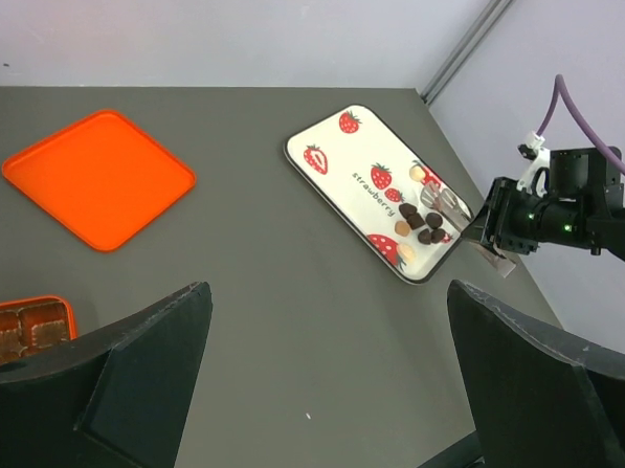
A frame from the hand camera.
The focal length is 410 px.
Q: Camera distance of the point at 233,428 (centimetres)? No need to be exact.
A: It's roughly 49 cm from the lens.
